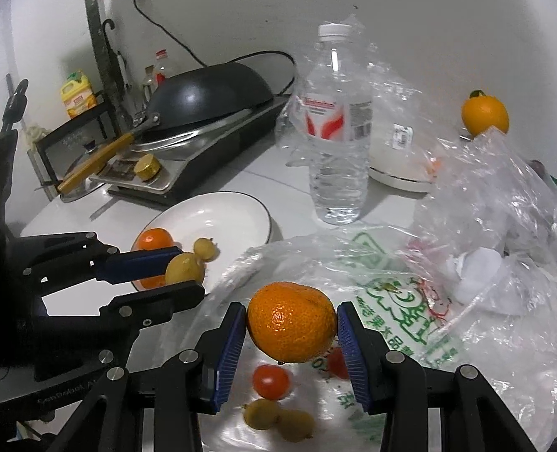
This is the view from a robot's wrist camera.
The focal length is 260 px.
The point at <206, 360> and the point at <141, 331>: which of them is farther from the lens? The point at <141, 331>.
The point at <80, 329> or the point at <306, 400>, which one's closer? The point at <80, 329>.
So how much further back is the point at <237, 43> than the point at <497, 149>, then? 41.8 cm.
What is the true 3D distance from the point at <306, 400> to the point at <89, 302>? 29.5 cm.
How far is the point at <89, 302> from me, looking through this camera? 26.2 cm.
